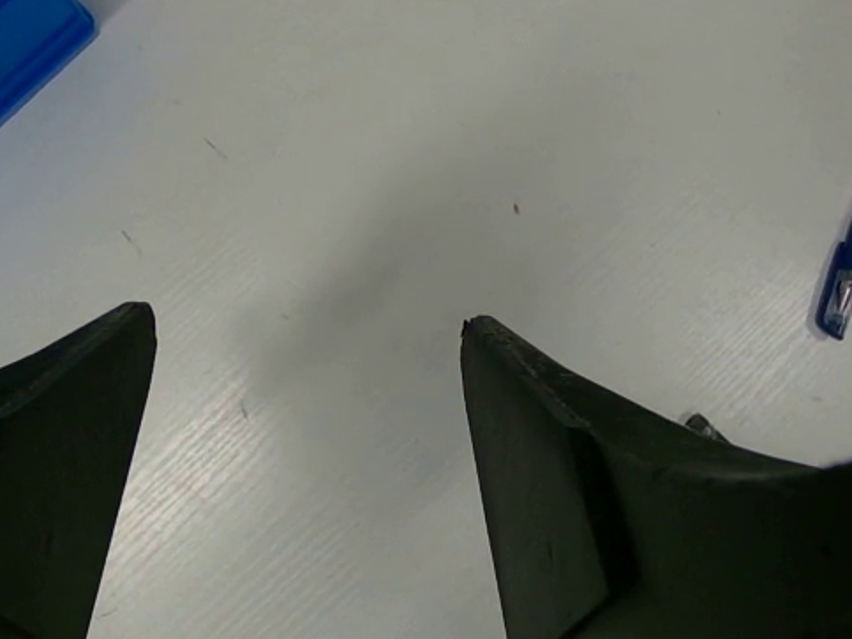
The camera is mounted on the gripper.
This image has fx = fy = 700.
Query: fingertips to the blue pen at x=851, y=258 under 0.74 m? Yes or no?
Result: Yes.
